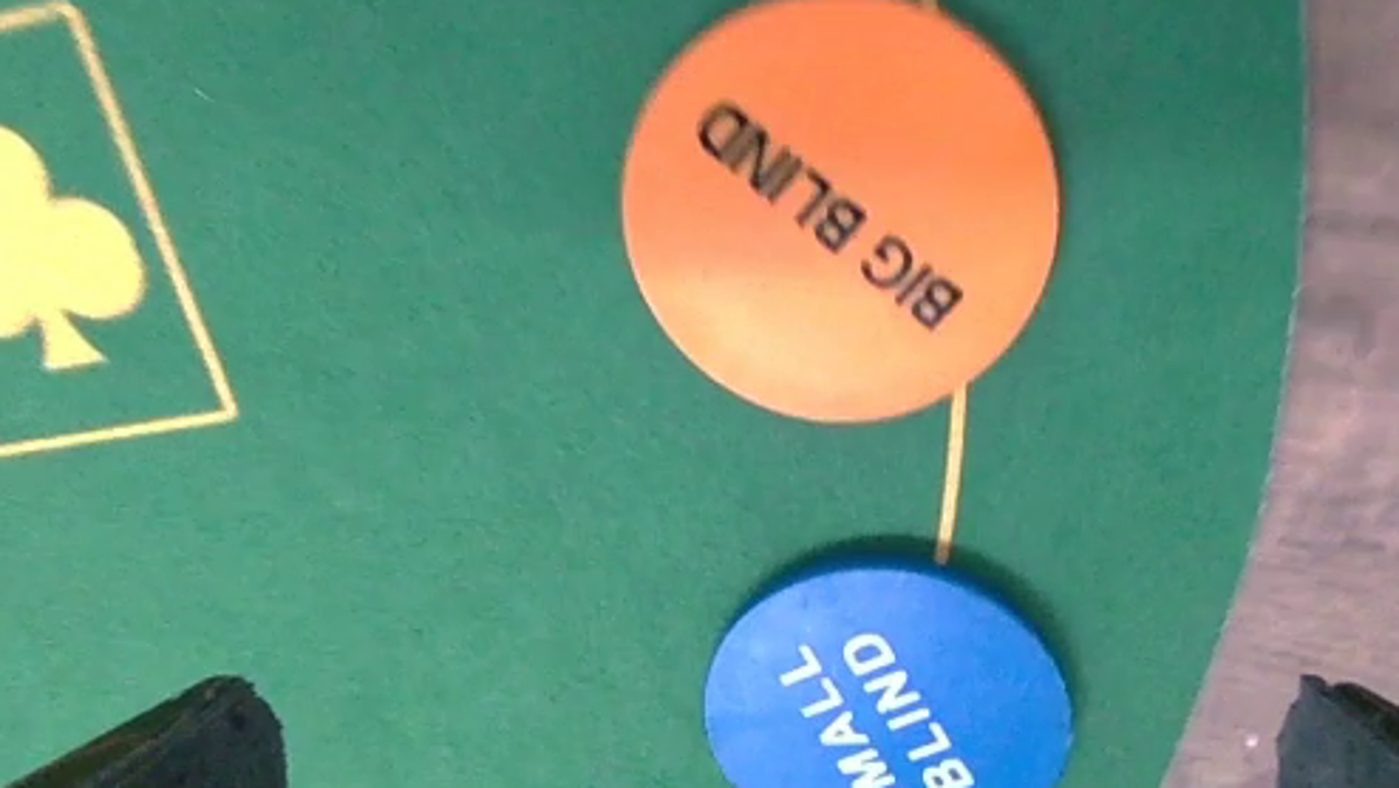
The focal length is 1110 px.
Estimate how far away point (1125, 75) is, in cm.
11.6
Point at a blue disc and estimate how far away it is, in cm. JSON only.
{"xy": [887, 710], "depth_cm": 14.5}
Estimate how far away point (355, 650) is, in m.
0.160
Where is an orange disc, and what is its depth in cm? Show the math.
Location: (842, 191)
Edges: (624, 204), (1057, 204)
Size in the image = 1057 - 624 = 433 px
True size: about 4.8 cm
Distance from the camera = focal length * true size / size in the image = 1110 * 4.8 / 433 = 12.3 cm
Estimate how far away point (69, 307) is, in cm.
14.6
